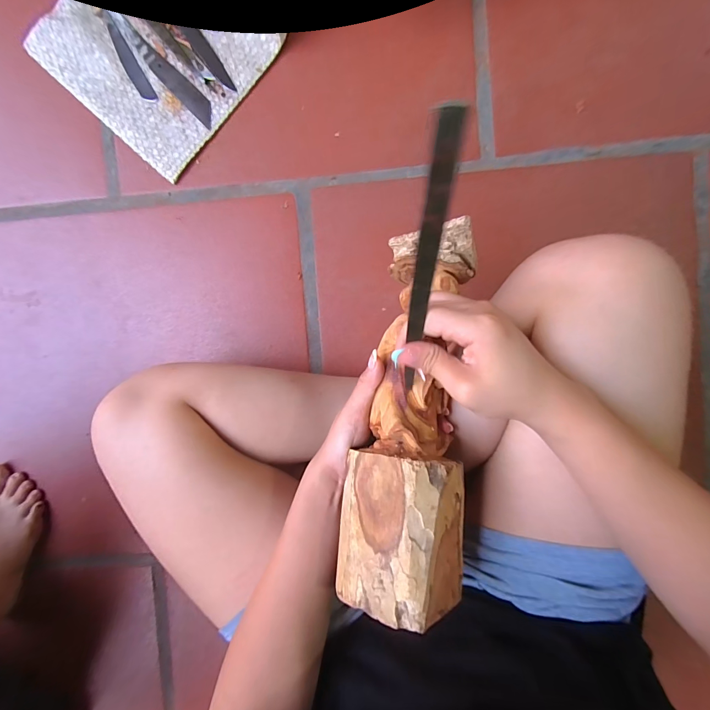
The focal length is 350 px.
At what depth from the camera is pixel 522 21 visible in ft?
1.50

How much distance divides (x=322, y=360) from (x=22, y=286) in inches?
18.35

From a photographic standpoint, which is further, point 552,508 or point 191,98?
point 191,98

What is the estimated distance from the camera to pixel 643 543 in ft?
0.79

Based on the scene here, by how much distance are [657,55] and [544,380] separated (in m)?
0.53

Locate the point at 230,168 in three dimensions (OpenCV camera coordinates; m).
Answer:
(-0.174, -0.261, 0.485)

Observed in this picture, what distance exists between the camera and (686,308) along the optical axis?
0.851 feet

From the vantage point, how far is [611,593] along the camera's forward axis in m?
0.29

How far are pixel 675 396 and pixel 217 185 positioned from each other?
22.10 inches

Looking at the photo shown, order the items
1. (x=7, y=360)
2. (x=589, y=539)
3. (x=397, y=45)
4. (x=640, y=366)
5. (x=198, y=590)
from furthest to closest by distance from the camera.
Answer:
(x=7, y=360) → (x=397, y=45) → (x=198, y=590) → (x=589, y=539) → (x=640, y=366)

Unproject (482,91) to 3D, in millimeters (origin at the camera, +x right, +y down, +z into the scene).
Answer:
(170, -350, 460)

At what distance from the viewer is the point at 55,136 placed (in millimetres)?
511

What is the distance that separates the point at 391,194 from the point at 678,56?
1.335 ft

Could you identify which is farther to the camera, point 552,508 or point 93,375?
point 93,375

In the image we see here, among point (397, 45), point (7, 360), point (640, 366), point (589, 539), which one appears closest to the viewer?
point (640, 366)

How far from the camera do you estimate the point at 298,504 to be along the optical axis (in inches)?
12.38

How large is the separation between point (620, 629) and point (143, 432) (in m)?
0.47

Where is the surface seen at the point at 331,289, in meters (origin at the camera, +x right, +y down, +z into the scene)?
(-0.032, -0.089, 0.470)

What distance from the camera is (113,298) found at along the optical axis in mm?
492

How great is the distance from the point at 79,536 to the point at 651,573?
686 millimetres

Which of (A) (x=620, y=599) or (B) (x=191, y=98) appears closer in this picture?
(A) (x=620, y=599)

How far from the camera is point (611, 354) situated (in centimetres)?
25.3

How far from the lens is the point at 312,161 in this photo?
0.48 m
